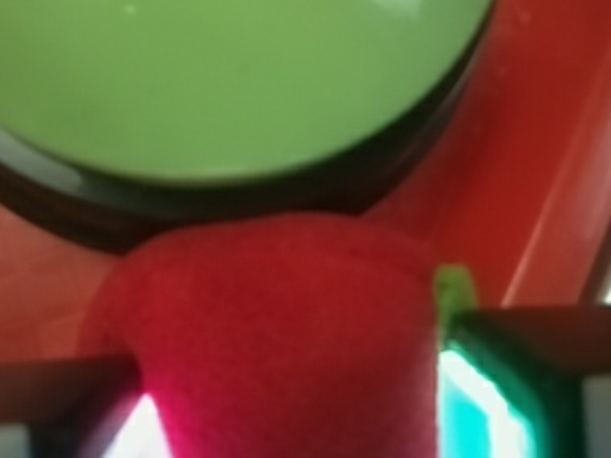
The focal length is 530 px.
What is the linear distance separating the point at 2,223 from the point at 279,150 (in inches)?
1.88

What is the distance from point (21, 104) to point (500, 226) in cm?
6.6

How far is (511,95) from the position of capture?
0.295 ft

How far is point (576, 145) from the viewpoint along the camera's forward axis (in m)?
0.078

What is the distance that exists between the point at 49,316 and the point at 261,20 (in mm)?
53

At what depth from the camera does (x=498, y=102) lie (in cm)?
9.1

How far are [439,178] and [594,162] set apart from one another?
0.024 metres

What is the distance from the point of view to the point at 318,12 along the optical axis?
5.6 cm

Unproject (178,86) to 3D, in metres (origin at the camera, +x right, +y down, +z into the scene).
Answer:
(-0.013, -0.015, 0.053)

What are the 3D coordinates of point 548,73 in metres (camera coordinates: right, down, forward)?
(0.041, -0.026, 0.087)

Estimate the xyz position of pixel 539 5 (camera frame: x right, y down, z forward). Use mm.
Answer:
(42, -40, 93)

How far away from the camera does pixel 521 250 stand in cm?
7.6

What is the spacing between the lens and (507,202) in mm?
82

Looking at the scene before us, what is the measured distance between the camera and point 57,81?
51 millimetres

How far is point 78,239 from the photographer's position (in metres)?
0.077

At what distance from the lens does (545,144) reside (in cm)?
8.2

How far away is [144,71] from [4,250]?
4.2cm
